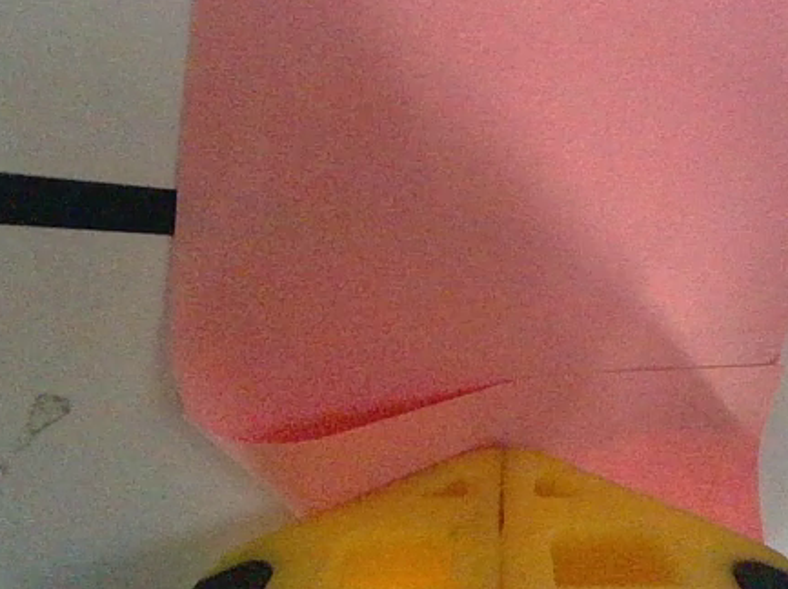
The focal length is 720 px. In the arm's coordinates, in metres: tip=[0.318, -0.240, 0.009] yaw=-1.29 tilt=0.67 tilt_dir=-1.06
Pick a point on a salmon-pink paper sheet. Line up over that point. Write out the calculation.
Salmon-pink paper sheet: pixel (539, 44)
Spot straight below the gripper: (493, 481)
Error right in the image ≈ 0.006 m
Error up in the image ≈ 0.056 m
Image right, in the arm's axes = (cos(yaw), sin(yaw)) = (cos(-1.29), sin(-1.29)) = (0.277, -0.961)
Image up, in the arm's axes = (-sin(yaw), cos(yaw)) = (0.961, 0.277)
Move = error right * image right + error up * image up = 0.006 * (0.277, -0.961) + 0.056 * (0.961, 0.277) = (0.055, 0.010) m
Goal = tip + move = (0.318, -0.240) + (0.055, 0.010) = (0.373, -0.230) m
Length of the move = sqrt(0.055^2 + 0.010^2) = 0.056 m
Lined up before the move (within 0.02 m)? 0.056 >= 0.02, so no
